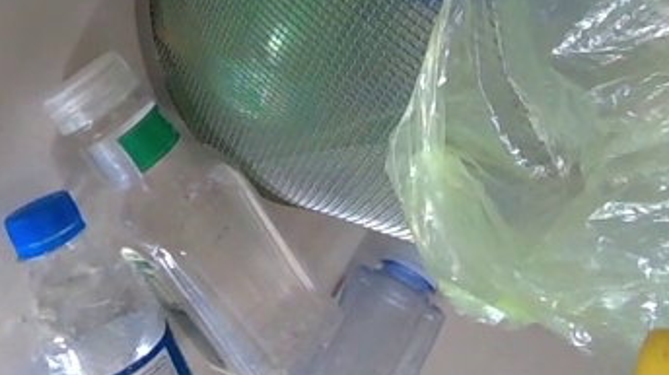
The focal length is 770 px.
### Cropping away the half of the image with the blue cap located at (45, 224), which half would be kept, left or right? Return JSON.
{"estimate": "right"}

### If the picture were rotated 90 degrees to the right, would the green tag located at (152, 136) sit below or above the blue cap located at (45, 224)? Return JSON.
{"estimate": "below"}

